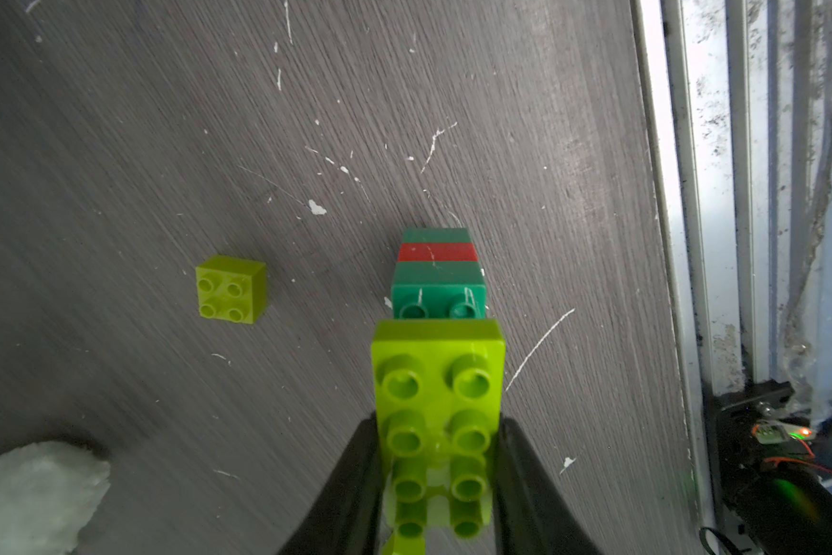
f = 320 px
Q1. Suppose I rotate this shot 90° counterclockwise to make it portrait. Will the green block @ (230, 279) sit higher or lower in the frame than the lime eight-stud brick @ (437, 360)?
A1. lower

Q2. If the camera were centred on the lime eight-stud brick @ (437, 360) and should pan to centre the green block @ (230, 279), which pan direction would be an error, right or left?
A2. right

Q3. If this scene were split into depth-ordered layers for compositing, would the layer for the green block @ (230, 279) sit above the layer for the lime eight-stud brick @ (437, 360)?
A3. no

